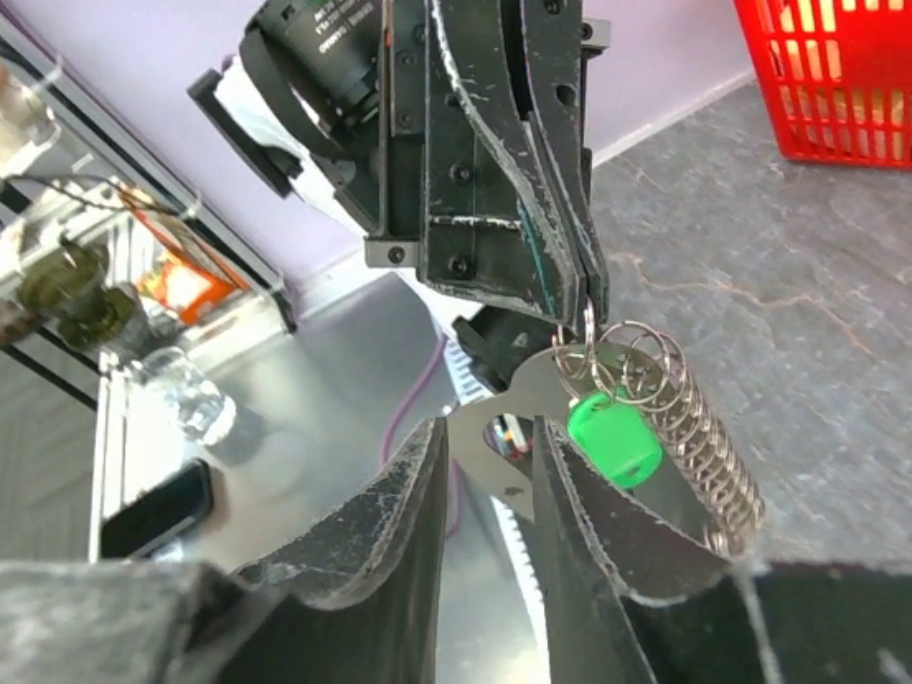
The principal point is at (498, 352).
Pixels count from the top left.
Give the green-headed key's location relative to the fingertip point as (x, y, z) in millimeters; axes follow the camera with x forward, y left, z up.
(36, -32, -5)
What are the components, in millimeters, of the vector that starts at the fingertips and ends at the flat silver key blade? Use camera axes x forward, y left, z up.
(66, -2, -17)
